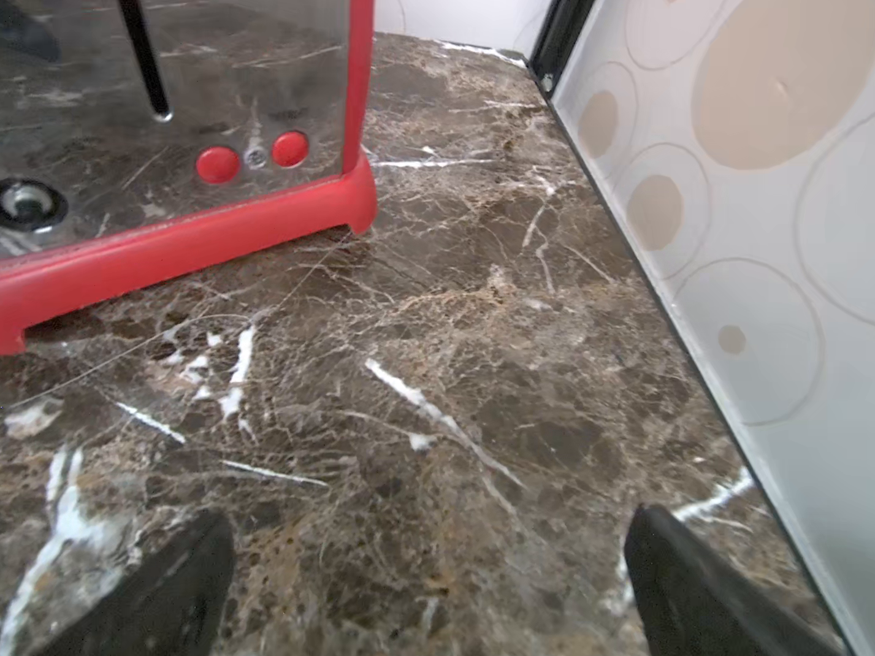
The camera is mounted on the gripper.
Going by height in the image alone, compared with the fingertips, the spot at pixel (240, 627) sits lower.
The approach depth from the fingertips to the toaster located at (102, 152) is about 72 millimetres.
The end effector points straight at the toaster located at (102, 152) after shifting 106 millimetres left and 67 millimetres up.
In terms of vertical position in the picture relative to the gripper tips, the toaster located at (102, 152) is further up.
